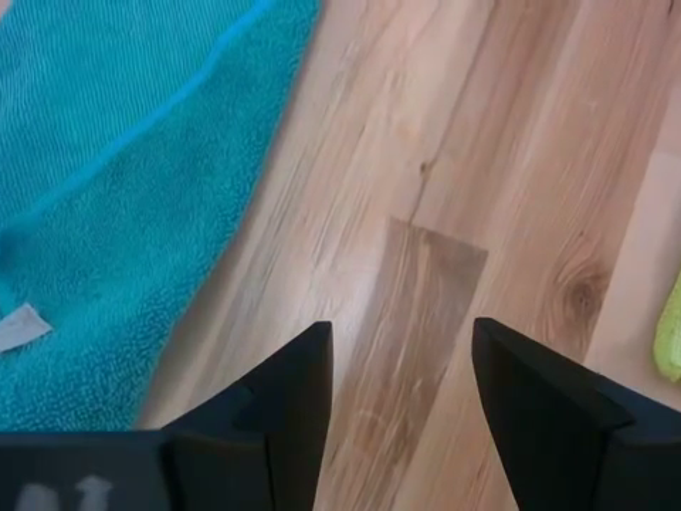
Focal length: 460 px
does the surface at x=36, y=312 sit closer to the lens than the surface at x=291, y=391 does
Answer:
No.
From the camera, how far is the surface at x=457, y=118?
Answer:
186 mm.
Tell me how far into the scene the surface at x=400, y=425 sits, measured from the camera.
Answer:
164 mm.
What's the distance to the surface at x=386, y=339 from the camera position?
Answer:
172 mm.
